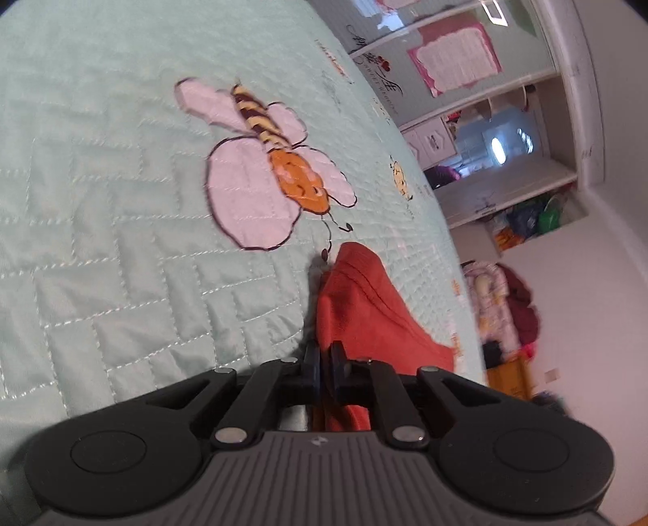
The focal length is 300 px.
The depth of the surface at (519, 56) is 138.5 centimeters.
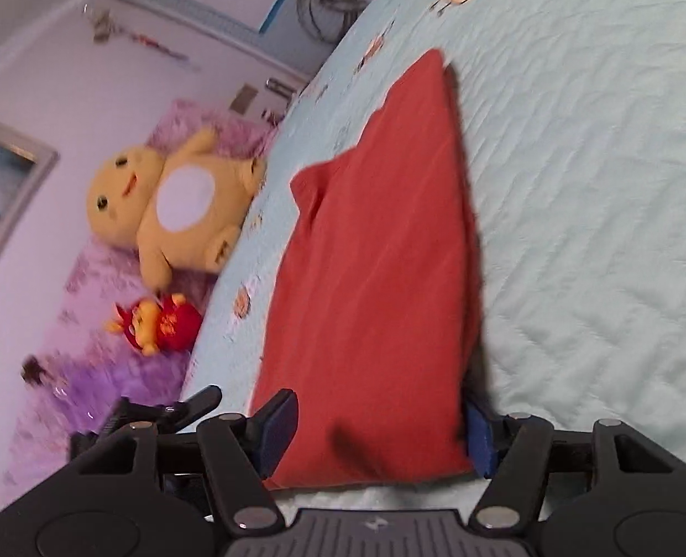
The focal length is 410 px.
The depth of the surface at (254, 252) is 74.2 centimeters.
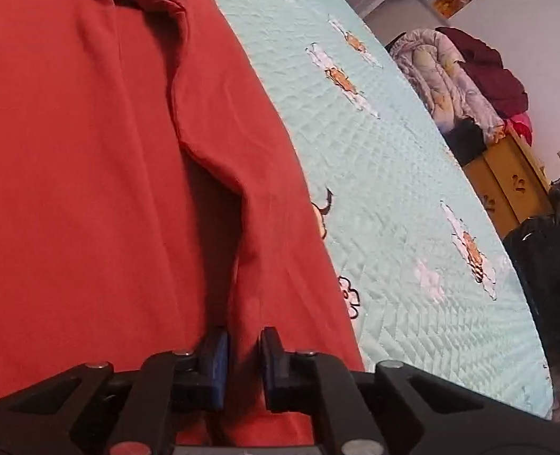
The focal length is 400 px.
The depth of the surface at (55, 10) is 17.0 centimeters.
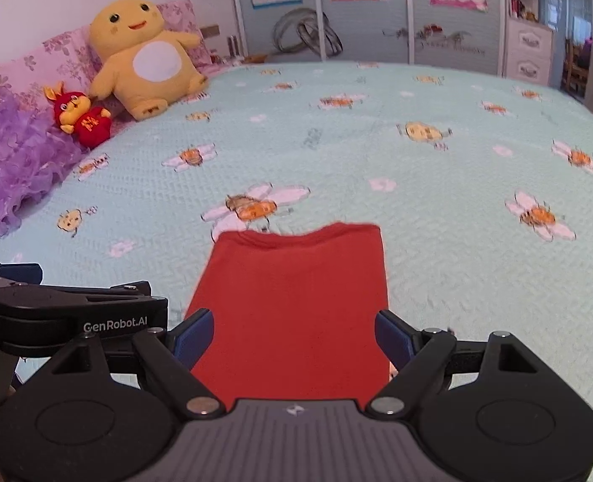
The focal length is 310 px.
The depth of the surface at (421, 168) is 58.5 centimeters.
